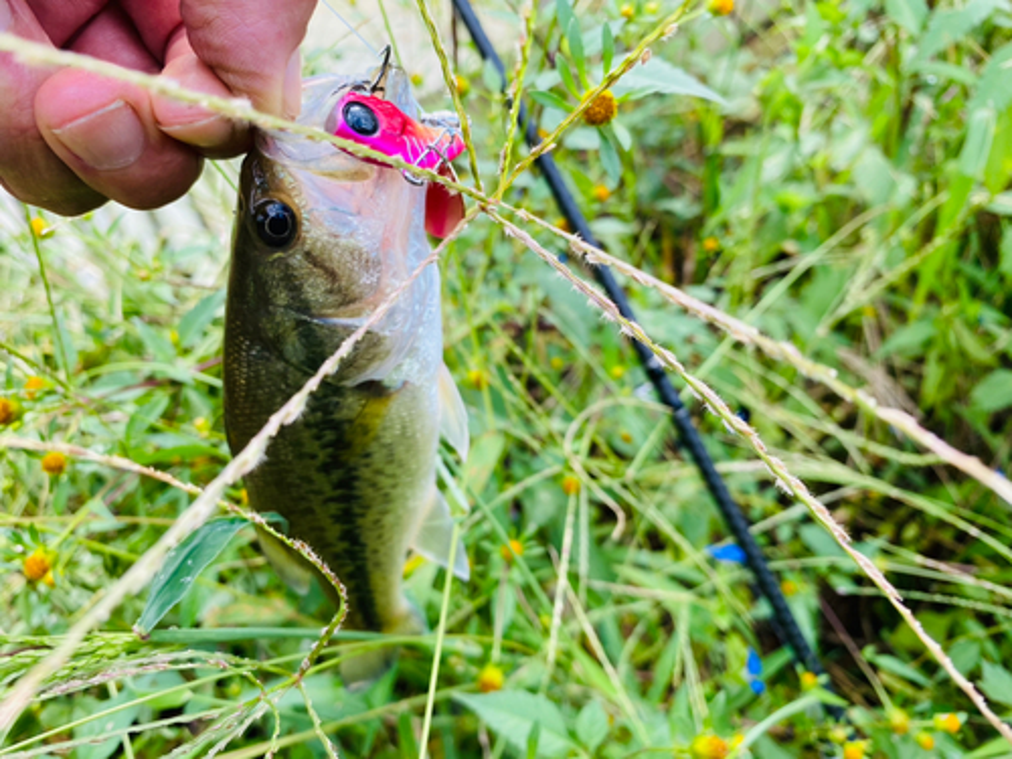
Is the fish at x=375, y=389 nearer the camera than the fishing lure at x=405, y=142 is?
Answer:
no
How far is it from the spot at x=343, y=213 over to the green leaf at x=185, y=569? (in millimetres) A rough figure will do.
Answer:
83
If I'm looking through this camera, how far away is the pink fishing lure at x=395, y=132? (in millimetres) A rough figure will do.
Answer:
190
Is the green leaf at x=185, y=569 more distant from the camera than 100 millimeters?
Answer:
yes
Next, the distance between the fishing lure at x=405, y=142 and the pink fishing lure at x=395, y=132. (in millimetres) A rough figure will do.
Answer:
3
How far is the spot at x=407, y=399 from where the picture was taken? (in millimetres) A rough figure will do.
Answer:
243
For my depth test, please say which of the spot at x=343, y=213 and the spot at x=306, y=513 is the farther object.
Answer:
spot at x=306, y=513
